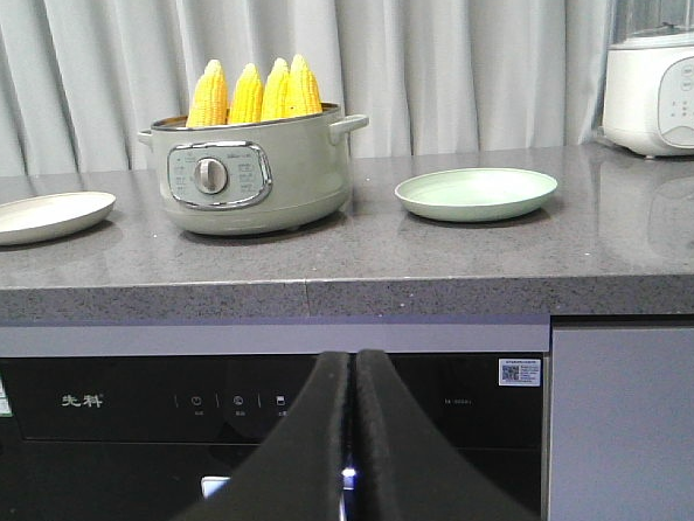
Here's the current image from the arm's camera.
estimated depth of the surface at (43, 398): 66.8 cm
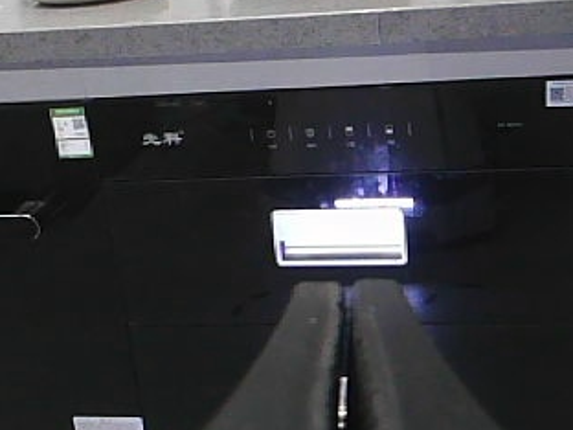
estimated depth of the surface at (393, 221): 109.6 cm
